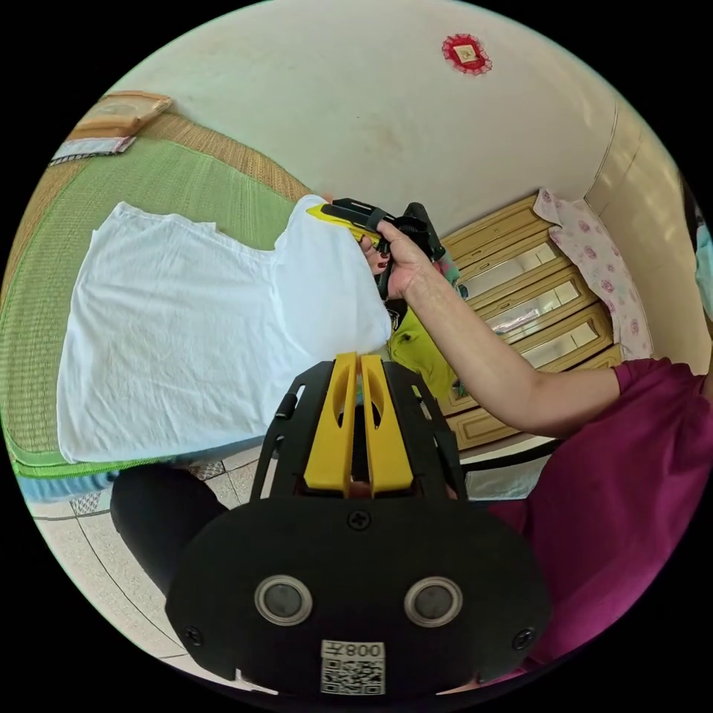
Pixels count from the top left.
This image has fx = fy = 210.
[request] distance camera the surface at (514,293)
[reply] It's about 1.340 metres away.
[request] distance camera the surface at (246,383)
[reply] It's about 0.268 metres away.
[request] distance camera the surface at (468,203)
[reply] It's about 1.205 metres away.
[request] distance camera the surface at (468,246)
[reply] It's about 1.457 metres away.
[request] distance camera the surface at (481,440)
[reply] It's about 1.596 metres away.
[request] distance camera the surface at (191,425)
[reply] It's about 0.186 metres away.
